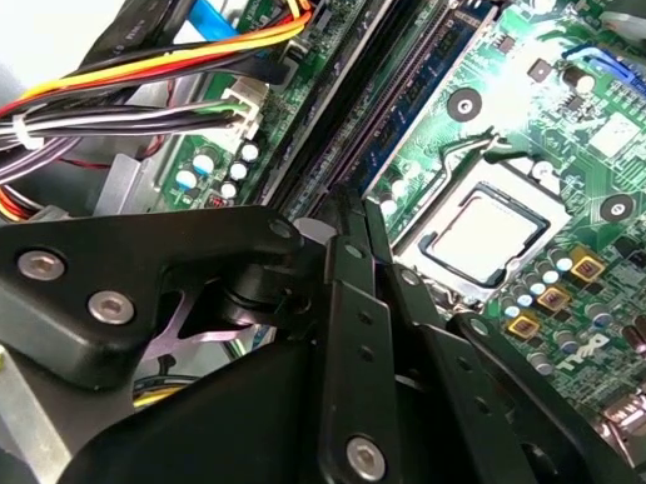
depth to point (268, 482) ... 6 centimeters.
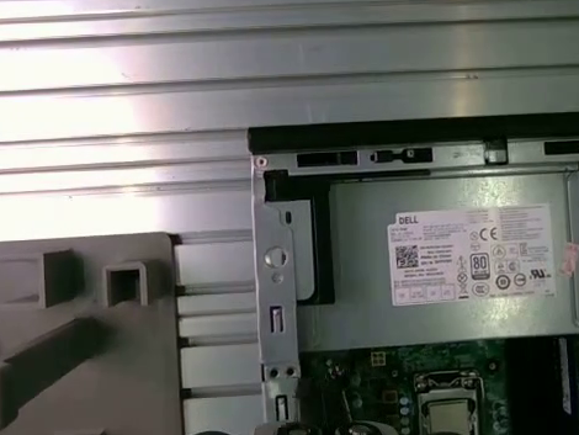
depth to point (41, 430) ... 37 centimeters.
